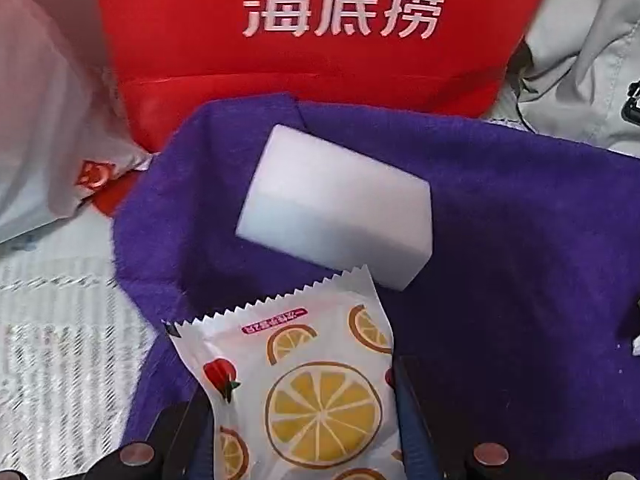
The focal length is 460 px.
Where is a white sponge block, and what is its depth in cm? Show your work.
Pixel: (321, 203)
Opposite edges: (253, 178), (431, 241)
Size in the image = sqrt((431 - 253)^2 + (241 - 178)^2) = 189 px
True size ≈ 8.1 cm
Distance = focal length * true size / size in the image = 460 * 8.1 / 189 = 19.7 cm
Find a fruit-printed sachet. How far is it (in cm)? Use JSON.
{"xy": [297, 377], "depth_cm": 10.9}
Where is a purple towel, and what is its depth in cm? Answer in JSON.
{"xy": [552, 234], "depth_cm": 25.1}
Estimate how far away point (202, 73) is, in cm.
21.2
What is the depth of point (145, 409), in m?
0.143
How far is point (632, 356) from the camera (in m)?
0.214
